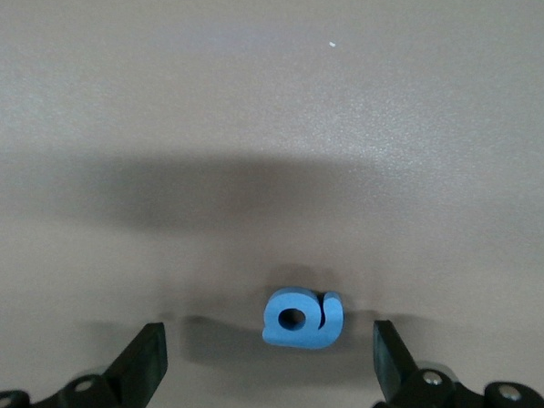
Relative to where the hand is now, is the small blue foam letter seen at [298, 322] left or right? right
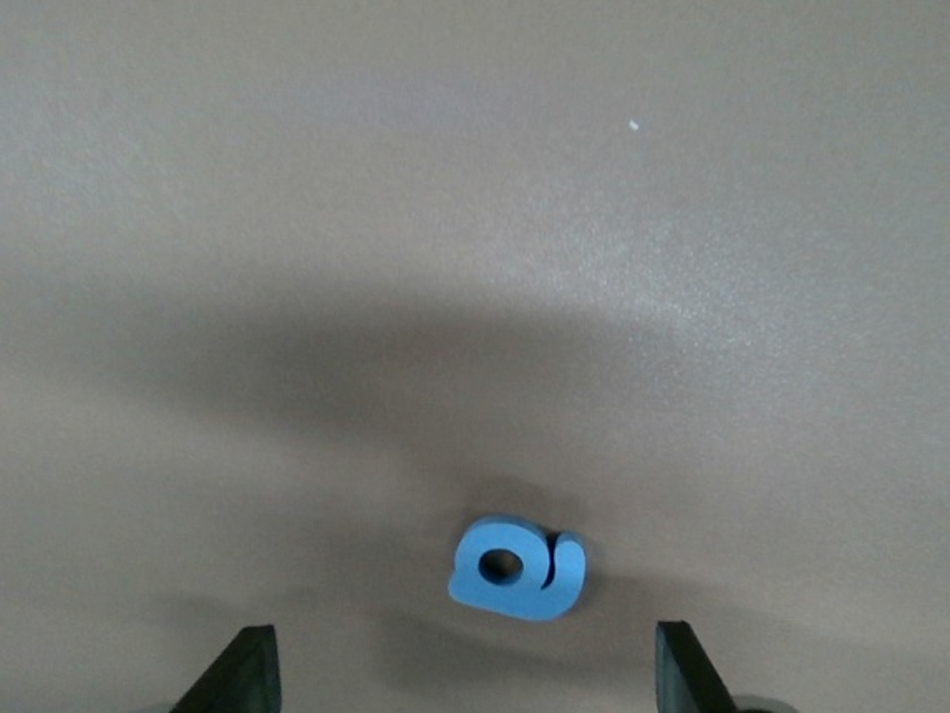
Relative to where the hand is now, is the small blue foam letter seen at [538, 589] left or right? right
